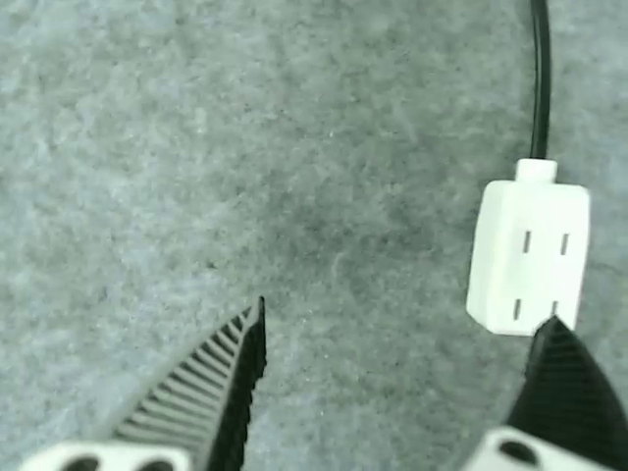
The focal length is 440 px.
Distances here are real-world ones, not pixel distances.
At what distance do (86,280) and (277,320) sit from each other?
69mm

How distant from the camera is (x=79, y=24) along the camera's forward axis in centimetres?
15.3

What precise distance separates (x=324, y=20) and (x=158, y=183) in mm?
81

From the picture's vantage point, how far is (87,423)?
0.529 feet

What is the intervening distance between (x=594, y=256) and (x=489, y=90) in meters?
0.071

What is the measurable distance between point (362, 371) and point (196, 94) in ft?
0.379

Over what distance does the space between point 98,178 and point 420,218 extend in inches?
4.53

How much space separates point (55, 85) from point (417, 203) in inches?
5.25

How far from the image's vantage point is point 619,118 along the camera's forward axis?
0.525 feet

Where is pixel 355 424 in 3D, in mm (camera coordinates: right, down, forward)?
(16, 70, 164)

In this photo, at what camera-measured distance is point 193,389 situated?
0.088 meters

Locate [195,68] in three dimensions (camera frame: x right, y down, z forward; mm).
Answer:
(-41, -58, 155)

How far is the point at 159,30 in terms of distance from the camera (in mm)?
154

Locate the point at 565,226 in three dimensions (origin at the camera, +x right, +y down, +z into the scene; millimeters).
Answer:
(79, -3, 140)

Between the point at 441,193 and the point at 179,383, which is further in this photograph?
the point at 441,193

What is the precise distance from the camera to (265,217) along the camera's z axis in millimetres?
159

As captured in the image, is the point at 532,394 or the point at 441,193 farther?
the point at 441,193

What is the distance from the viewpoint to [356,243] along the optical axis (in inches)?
6.29

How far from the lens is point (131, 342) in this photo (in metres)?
0.160

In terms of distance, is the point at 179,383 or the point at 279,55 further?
the point at 279,55

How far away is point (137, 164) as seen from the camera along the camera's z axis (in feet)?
0.514
